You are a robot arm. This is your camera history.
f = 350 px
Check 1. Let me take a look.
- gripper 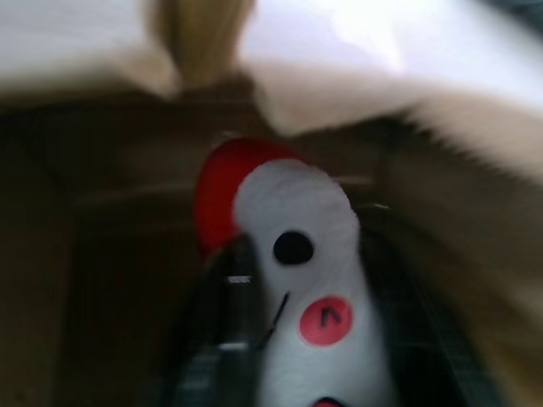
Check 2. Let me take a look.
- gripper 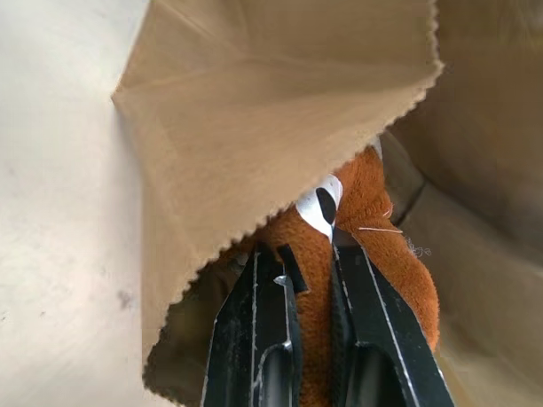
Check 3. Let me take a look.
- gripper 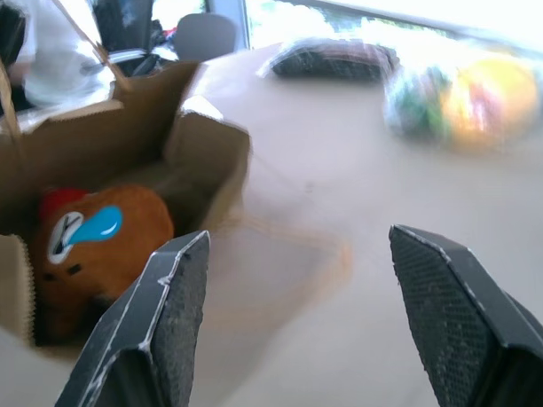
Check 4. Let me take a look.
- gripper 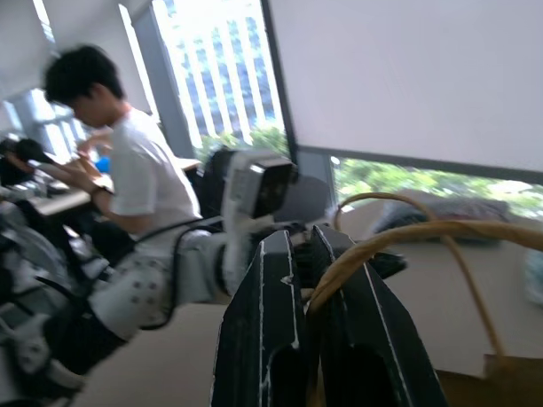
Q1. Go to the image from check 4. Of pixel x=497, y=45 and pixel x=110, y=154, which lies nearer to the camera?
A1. pixel x=497, y=45

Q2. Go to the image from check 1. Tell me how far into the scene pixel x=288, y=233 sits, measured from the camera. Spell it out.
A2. nine centimetres

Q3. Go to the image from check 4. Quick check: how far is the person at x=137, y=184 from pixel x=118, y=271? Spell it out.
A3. sixty-nine centimetres

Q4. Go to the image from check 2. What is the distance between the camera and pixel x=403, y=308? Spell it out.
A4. seven centimetres

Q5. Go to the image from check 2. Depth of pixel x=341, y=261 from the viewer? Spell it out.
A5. eight centimetres

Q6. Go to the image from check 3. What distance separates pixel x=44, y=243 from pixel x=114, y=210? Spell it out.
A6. four centimetres

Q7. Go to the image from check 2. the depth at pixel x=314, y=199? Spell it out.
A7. nine centimetres

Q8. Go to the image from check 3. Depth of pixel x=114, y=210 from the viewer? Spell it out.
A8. twenty-one centimetres

